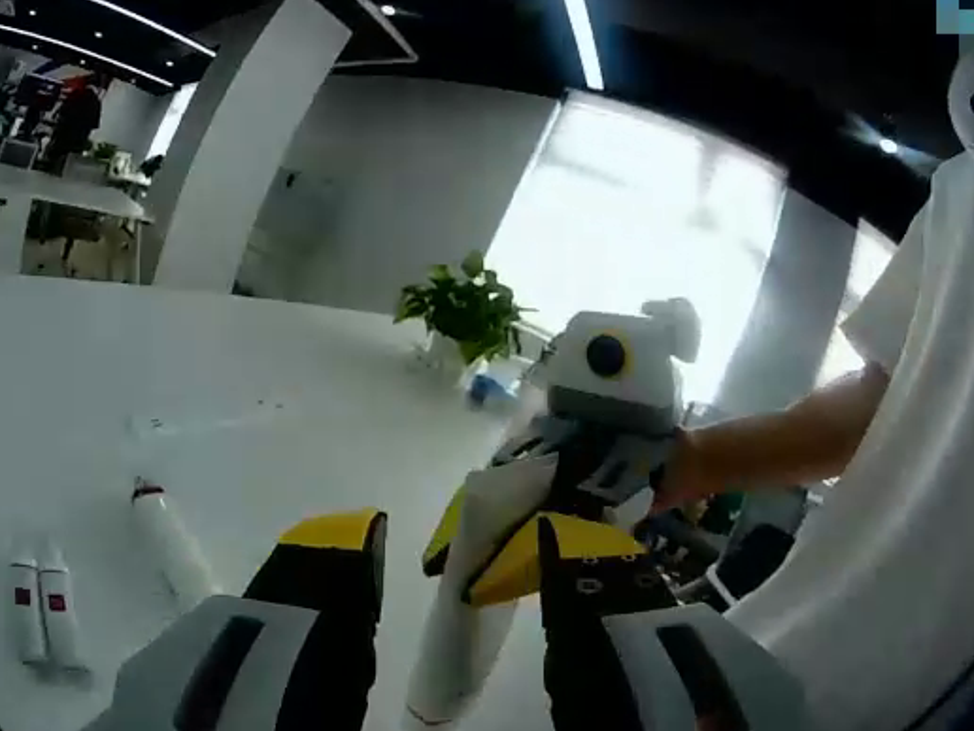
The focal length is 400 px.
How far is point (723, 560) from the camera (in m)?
0.975
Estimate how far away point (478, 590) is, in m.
0.118
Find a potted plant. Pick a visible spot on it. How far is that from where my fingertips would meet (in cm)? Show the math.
Where the fingertips would meet: pixel (458, 490), depth: about 12.4 cm
Potted plant: pixel (469, 306), depth: about 113.0 cm
Forward = object depth - fingertip depth = 113.0 - 12.4 = 100.6 cm
Right of the fingertips: about 1.0 cm
Down from the fingertips: about -13.2 cm
Straight-line distance = sqrt(forward^2 + right^2 + down^2) = sqrt(100.6^2 + 1.0^2 + (-13.2)^2) = 101.5 cm
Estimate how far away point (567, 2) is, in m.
1.448
